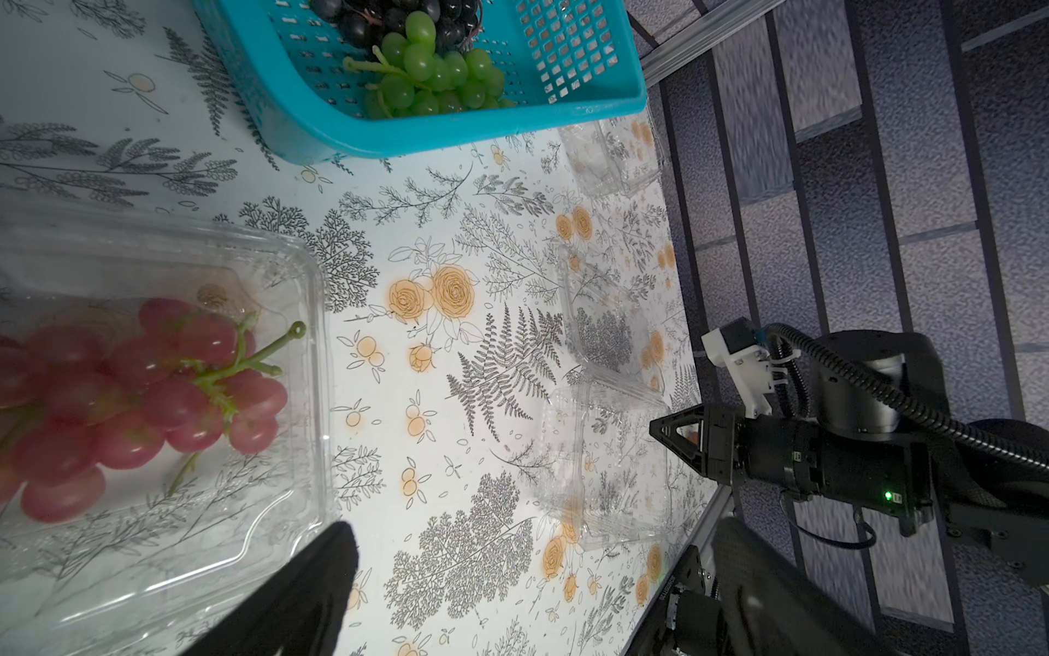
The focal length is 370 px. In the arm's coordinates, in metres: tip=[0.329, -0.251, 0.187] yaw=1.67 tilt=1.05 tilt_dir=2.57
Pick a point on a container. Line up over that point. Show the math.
Container: at (172, 545)
Going straight down, the gripper lands at: (530, 534)
Offset right in the image ≈ -0.052 m
Offset up in the image ≈ -0.019 m
Image right, in the arm's axes = (cos(yaw), sin(yaw)) = (cos(1.67), sin(1.67)) = (-0.099, 0.995)
Image up, in the arm's axes = (-sin(yaw), cos(yaw)) = (-0.995, -0.099)
Move = offset right × image right + offset up × image up = -0.052 × (-0.099, 0.995) + (-0.019) × (-0.995, -0.099) = (0.024, -0.050) m
New position = tip + move = (0.329, -0.251) + (0.024, -0.050) = (0.353, -0.301) m
Length of the move = √(0.024² + (-0.050)²) = 0.055 m
Lined up before moving (within 0.02 m)? 0.055 ≥ 0.02, so no
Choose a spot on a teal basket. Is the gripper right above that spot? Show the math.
Teal basket: at (563, 51)
Going straight down, the gripper lands at: (530, 534)
Offset right in the image ≈ 0.157 m
Offset up in the image ≈ 0.376 m
Image right, in the arm's axes = (cos(yaw), sin(yaw)) = (cos(1.67), sin(1.67)) = (-0.099, 0.995)
Image up, in the arm's axes = (-sin(yaw), cos(yaw)) = (-0.995, -0.099)
Move = offset right × image right + offset up × image up = 0.157 × (-0.099, 0.995) + 0.376 × (-0.995, -0.099) = (-0.390, 0.119) m
New position = tip + move = (0.329, -0.251) + (-0.390, 0.119) = (-0.061, -0.132) m
Length of the move = √((-0.390)² + 0.119²) = 0.408 m
Lined up (within 0.02 m)? 0.408 ≥ 0.02, so no
